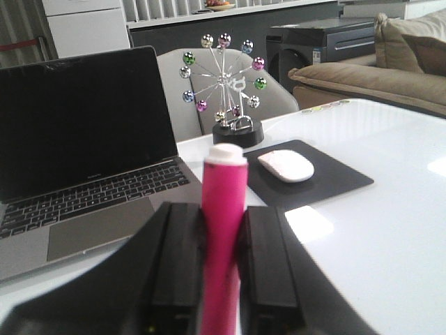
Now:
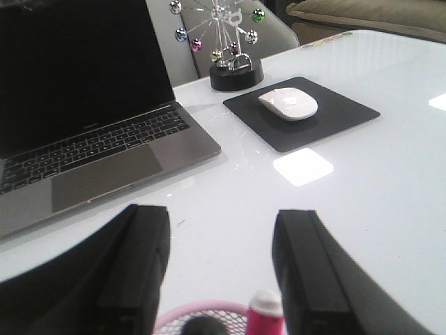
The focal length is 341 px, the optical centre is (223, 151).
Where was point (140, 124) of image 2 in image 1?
[142, 177]
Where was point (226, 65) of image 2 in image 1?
[229, 125]
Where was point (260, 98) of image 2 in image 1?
[259, 158]
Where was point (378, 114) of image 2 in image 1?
[372, 181]
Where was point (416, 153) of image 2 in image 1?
[408, 222]
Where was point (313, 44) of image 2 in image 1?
[312, 109]
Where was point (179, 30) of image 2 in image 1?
[187, 92]
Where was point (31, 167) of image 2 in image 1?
[31, 213]
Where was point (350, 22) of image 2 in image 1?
[348, 89]
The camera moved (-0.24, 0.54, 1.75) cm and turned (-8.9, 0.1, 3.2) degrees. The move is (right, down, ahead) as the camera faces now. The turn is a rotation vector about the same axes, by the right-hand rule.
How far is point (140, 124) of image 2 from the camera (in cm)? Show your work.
Same point in image 1: (142, 177)
Lens distortion: small
Without the rotation = (142, 177) rotated by (8.9, -0.1, -3.2) degrees = (142, 128)
Disparity in y = 128 - 124 = 4 px, too small to triangulate
Depth by eye ~ 56.2 cm
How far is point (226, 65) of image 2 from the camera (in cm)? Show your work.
Same point in image 1: (229, 125)
Lens distortion: small
Without the rotation = (229, 125) rotated by (8.9, -0.1, -3.2) degrees = (226, 70)
Disparity in y = 70 - 65 = 5 px, too small to triangulate
Depth by eye ~ 66.0 cm
